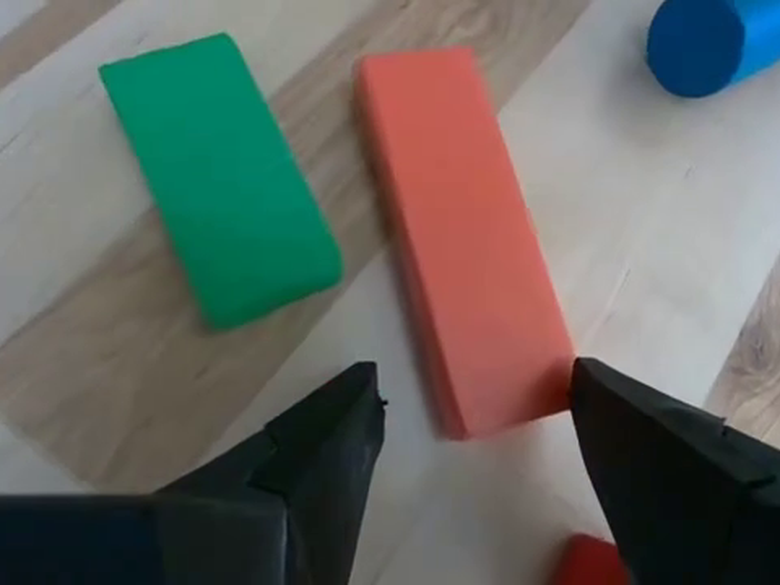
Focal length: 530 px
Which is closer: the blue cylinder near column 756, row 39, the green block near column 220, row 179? the green block
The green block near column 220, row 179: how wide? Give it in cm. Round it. 3 cm
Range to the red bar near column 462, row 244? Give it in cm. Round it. 11 cm
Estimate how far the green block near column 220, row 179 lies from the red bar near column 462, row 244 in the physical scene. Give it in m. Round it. 0.05 m
